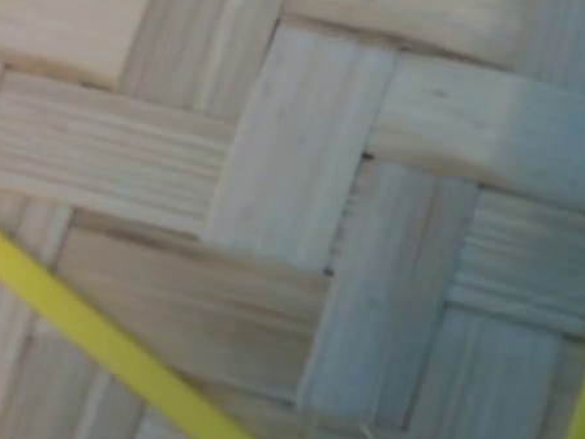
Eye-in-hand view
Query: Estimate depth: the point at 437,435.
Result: 11.9 cm
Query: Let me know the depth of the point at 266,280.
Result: 12.5 cm
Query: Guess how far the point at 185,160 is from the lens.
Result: 13.1 cm
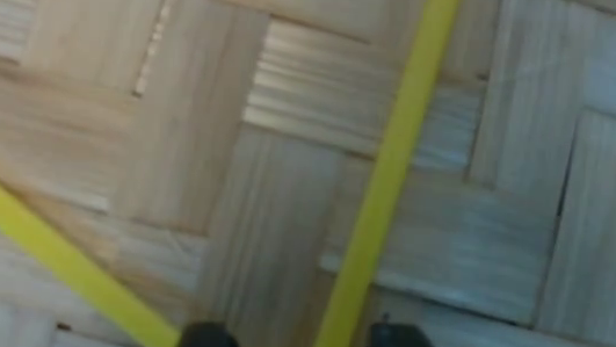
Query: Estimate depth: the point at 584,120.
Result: 13.3 cm
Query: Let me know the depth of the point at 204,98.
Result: 12.7 cm
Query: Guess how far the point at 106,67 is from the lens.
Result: 12.8 cm
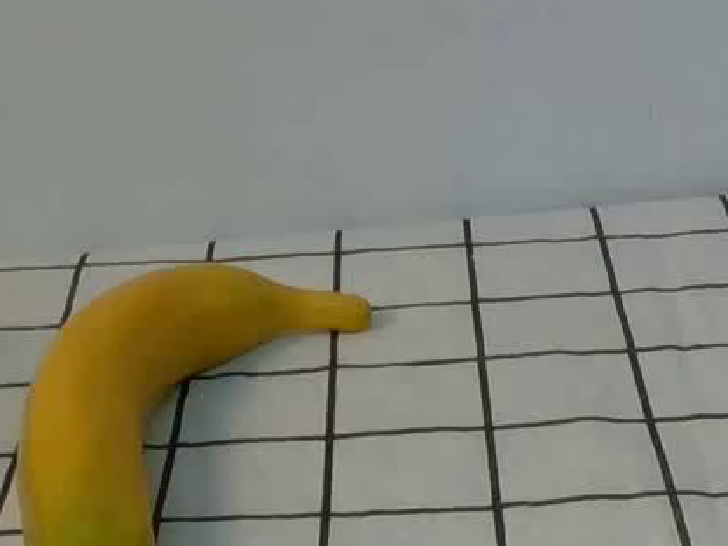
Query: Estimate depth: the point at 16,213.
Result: 59.2 cm
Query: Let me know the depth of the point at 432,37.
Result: 56.3 cm
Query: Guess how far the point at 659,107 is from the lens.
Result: 57.8 cm
